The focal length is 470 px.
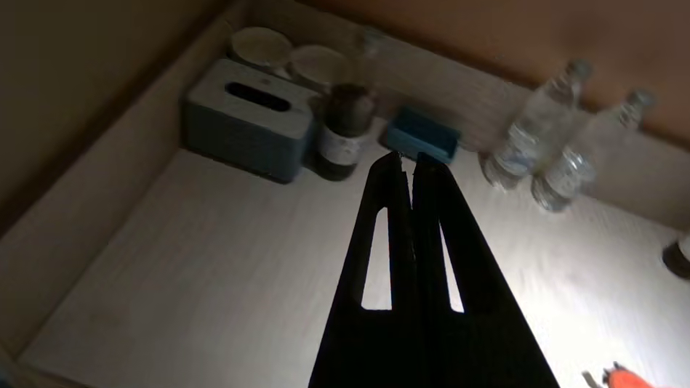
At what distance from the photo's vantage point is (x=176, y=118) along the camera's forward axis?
612 millimetres

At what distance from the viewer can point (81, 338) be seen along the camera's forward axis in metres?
0.485

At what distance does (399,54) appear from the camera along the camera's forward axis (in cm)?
70.1

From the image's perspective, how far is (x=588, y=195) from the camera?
2.613 feet

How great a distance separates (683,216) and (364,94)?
609 millimetres

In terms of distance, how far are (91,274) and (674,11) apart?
2.511 feet

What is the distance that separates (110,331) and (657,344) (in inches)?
27.37

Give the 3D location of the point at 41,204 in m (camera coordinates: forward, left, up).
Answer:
(0.407, 0.257, -0.009)

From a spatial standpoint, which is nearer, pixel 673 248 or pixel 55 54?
pixel 55 54

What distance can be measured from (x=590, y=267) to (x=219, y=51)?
0.631 meters

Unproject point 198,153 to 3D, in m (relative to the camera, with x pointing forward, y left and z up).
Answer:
(0.666, 0.204, 0.056)

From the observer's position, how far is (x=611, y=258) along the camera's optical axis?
0.720 metres

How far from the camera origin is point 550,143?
68.7cm

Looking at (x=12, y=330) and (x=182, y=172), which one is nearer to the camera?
(x=12, y=330)

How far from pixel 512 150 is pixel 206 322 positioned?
492 millimetres

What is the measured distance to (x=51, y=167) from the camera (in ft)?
1.393

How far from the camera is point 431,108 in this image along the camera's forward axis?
756 millimetres

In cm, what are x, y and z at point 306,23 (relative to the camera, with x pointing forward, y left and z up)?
(70.8, 5.8, 25.7)

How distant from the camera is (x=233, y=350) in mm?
511

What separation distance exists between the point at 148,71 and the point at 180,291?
0.815 ft

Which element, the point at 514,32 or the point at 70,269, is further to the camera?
the point at 514,32

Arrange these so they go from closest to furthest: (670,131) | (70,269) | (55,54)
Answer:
1. (55,54)
2. (70,269)
3. (670,131)

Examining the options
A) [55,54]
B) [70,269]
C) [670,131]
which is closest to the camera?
[55,54]
